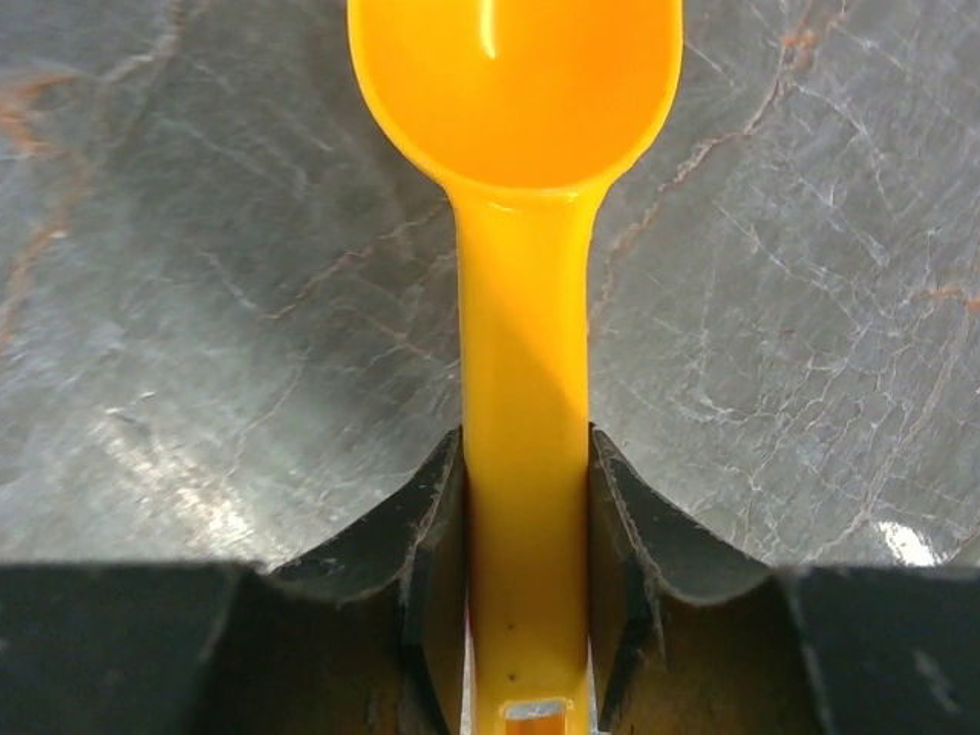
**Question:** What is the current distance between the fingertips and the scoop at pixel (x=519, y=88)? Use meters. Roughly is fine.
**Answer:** 0.07

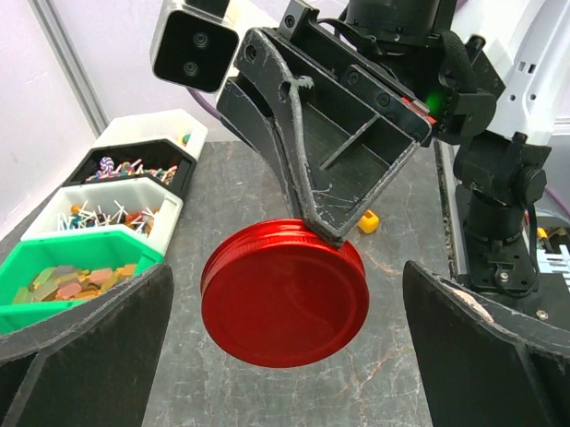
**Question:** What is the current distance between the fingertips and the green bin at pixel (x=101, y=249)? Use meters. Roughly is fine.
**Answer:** 0.43

